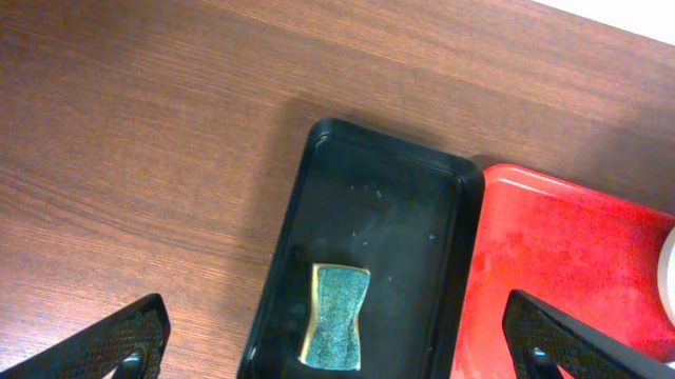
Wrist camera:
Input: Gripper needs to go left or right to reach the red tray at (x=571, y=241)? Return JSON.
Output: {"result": "right"}
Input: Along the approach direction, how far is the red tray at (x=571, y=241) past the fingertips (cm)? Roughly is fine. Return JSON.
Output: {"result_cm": 26}
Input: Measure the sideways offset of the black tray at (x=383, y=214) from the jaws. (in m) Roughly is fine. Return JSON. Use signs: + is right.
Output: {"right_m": 0.05}
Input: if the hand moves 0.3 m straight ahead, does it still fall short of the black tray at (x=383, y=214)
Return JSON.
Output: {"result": false}
